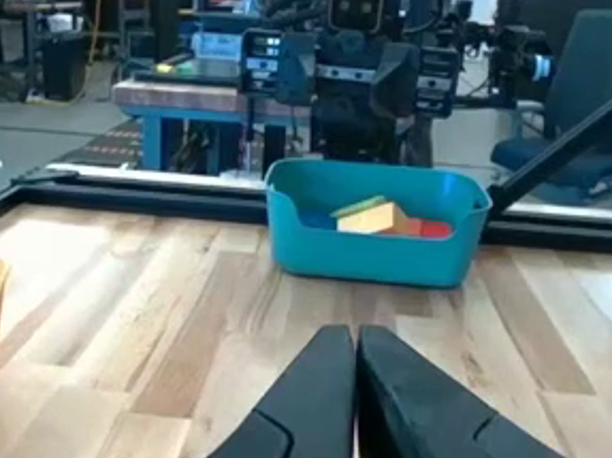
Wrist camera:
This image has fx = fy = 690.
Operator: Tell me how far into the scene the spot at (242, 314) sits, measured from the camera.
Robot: 55.3 centimetres
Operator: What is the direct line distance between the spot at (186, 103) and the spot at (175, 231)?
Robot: 107.0 centimetres
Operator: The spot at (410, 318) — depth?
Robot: 56.6 centimetres
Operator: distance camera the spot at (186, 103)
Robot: 173.4 centimetres
